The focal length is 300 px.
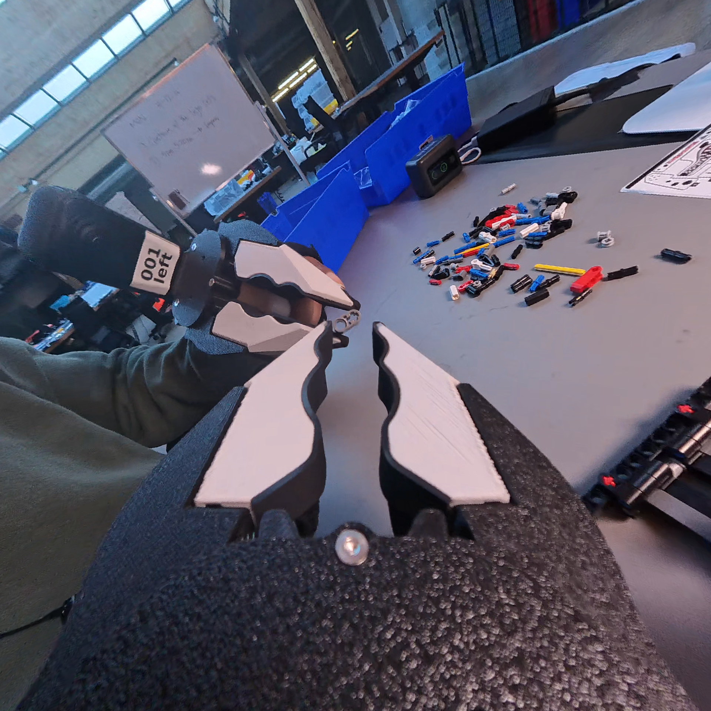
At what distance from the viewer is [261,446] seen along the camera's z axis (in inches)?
2.94

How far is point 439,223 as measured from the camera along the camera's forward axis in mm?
421

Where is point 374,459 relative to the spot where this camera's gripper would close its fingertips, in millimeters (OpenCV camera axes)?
(15, 92, 72)

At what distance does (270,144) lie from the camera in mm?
2191

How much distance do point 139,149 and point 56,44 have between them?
357.1 centimetres

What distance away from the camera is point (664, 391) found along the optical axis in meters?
0.155

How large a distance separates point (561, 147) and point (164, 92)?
248.5cm

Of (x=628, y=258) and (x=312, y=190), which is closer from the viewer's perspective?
(x=628, y=258)

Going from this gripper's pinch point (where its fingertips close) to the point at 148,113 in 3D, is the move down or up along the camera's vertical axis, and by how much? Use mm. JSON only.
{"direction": "up", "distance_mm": 1494}

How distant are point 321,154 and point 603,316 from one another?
8.638 feet

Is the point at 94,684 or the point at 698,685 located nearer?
the point at 94,684

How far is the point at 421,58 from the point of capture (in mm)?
2670

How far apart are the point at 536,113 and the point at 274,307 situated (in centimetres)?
49.2

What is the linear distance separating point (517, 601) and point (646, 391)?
174mm

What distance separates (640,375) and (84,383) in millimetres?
497

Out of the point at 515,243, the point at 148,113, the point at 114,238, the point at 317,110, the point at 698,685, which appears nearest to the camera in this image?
the point at 698,685

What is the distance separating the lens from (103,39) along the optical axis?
4.655 m

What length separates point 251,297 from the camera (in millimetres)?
221

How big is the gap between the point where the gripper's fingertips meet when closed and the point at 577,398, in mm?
138

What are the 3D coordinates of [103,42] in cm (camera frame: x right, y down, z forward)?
(-396.5, -494.0, 470.1)

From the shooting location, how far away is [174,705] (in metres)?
0.037

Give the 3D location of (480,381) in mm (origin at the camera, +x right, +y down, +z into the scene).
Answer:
(92, 19, 219)

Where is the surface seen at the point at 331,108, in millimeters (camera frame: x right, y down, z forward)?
(-369, -3817, 4607)

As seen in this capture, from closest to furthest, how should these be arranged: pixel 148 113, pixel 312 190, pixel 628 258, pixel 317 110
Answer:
pixel 628 258, pixel 312 190, pixel 148 113, pixel 317 110

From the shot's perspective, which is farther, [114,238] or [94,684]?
[114,238]

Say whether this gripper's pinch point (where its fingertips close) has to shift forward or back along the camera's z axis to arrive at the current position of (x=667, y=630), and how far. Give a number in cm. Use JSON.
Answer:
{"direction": "back", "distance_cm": 4.4}

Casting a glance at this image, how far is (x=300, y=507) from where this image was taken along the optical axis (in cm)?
7.2
